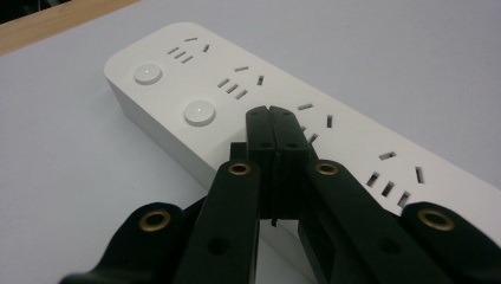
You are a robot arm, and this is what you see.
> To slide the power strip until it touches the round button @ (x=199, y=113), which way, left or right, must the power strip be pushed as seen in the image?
left
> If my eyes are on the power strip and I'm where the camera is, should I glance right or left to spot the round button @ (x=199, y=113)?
left
